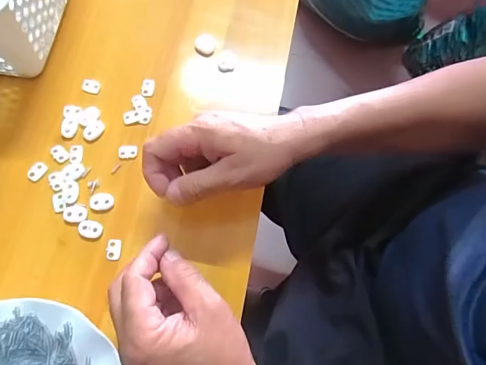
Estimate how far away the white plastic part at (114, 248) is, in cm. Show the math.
Edge pixels: (113, 239), (113, 261)
True size ≈ 2.1 cm
Size in pixels = 261 - 239 = 22 px
Focal length ≈ 400 px
Distance from the camera = focal length × true size / size in pixels = 400 × 2.1 / 22 = 38.2 cm
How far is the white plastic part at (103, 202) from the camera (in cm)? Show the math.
Edge pixels: (88, 202), (114, 202)
True size ≈ 2.5 cm
Size in pixels = 114 - 88 = 26 px
Distance from the camera = focal length × true size / size in pixels = 400 × 2.5 / 26 = 38.5 cm
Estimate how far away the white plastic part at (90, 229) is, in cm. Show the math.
Edge pixels: (77, 229), (103, 229)
True size ≈ 2.5 cm
Size in pixels = 103 - 77 = 26 px
Distance from the camera = focal length × true size / size in pixels = 400 × 2.5 / 26 = 38.5 cm
